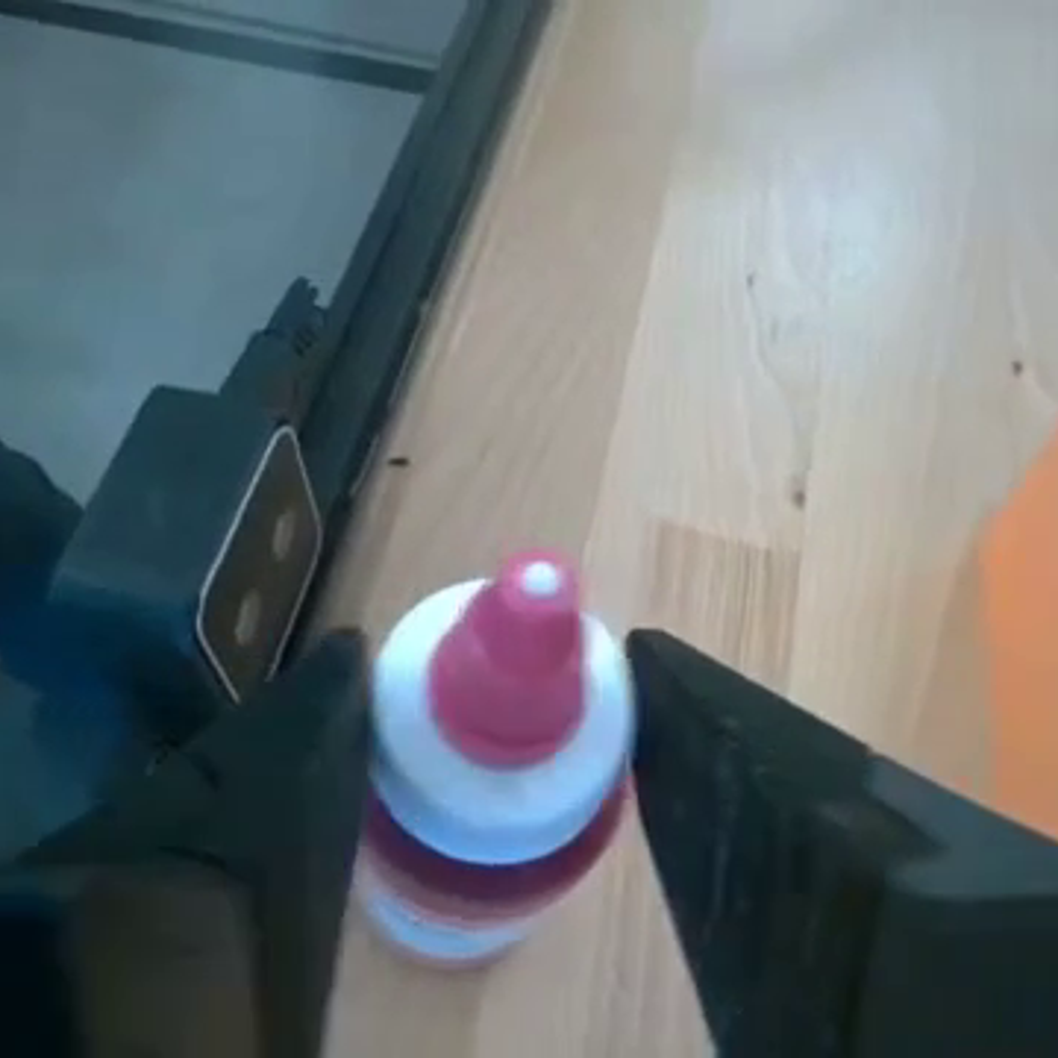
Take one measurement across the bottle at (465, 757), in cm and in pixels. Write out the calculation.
Actual size ~ 2.5 cm
Opposite edges: (378, 752), (628, 767)
Size in the image = sqrt((628 - 378)**2 + (767 - 752)**2) = 250 px
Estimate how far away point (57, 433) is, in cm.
123.7
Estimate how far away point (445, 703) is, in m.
0.091
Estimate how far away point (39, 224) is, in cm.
143.7
